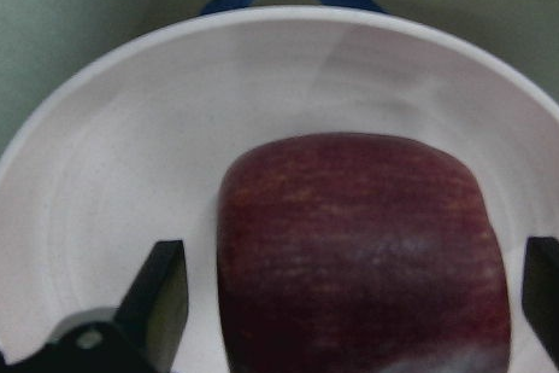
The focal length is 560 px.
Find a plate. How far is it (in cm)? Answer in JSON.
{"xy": [113, 170], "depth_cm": 17.7}
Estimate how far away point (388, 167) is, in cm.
12.8
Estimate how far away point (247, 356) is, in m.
0.12
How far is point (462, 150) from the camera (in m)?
0.17
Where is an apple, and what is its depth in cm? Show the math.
Location: (363, 275)
Edge pixels: (218, 270), (504, 270)
Size in the image = 504 - 218 = 286 px
Real size: about 6.1 cm
Distance from the camera = focal length * real size / size in the image = 560 * 6.1 / 286 = 11.9 cm
